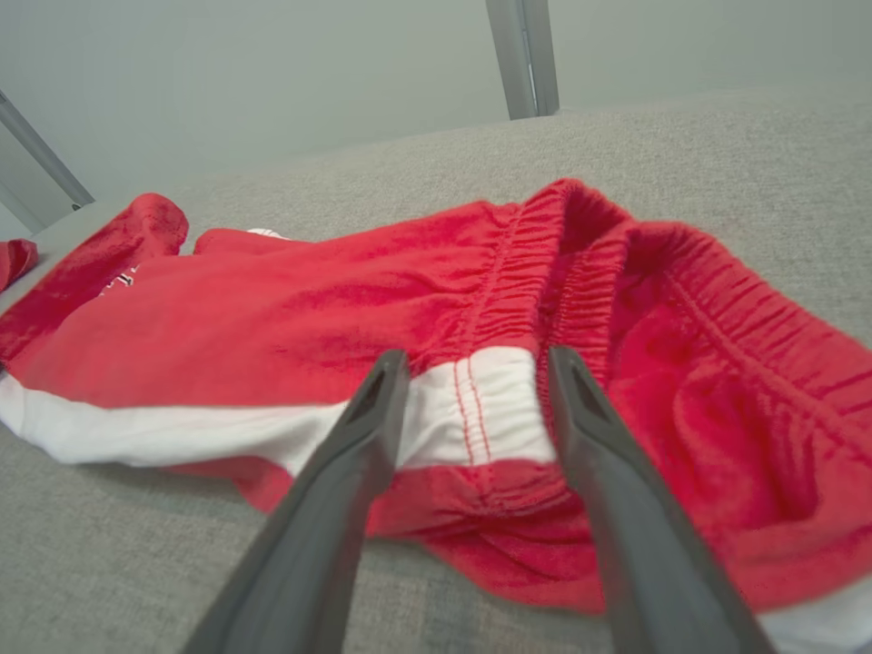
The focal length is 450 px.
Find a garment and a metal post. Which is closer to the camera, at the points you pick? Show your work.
Garment: pixel (334, 300), depth ≈ 12.6 cm
Metal post: pixel (524, 55), depth ≈ 57.6 cm
Comparison: 12.6 < 57.6
Answer: garment
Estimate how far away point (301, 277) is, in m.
0.15
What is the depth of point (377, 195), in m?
0.27
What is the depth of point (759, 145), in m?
0.21
